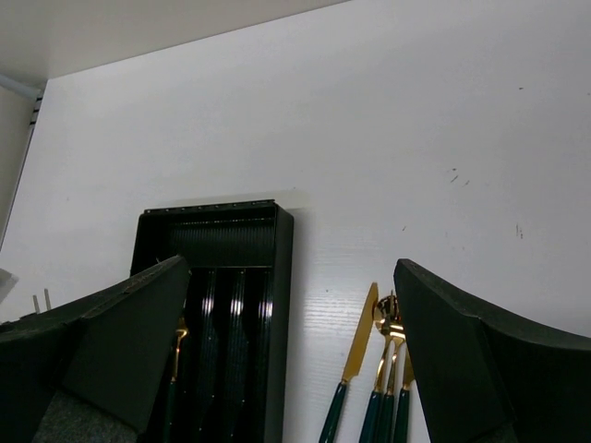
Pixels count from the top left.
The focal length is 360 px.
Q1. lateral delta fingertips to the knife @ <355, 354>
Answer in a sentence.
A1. To be in line with the knife @ <355, 354>, the fingertips should slide 2.5 inches right.

